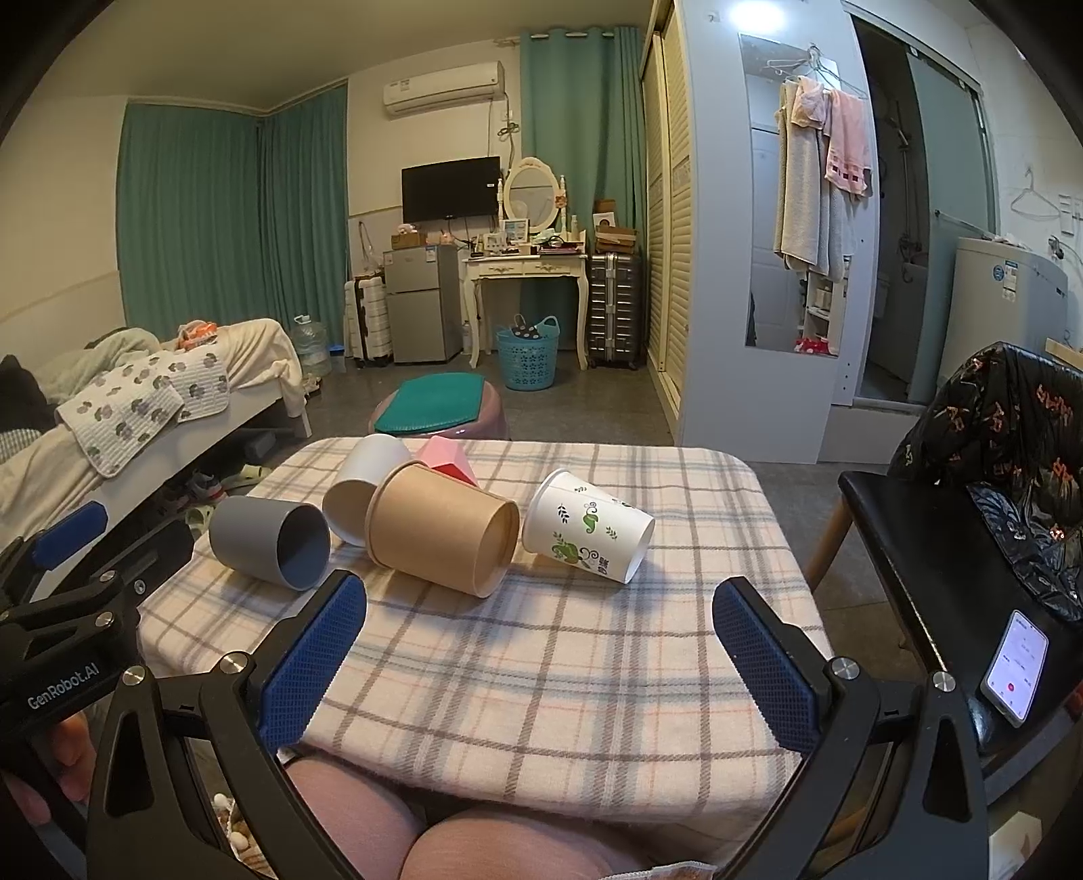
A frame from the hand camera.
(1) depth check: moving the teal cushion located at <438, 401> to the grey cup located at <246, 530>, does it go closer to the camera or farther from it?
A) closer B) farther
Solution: A
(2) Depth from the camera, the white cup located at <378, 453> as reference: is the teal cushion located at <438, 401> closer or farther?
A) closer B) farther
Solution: B
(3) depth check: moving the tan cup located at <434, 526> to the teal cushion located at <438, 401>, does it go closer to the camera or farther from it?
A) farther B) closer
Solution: A
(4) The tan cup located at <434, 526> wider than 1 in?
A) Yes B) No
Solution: A
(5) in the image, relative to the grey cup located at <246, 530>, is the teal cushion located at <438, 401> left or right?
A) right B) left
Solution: A
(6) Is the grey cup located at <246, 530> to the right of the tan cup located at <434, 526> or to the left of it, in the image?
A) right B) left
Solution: B
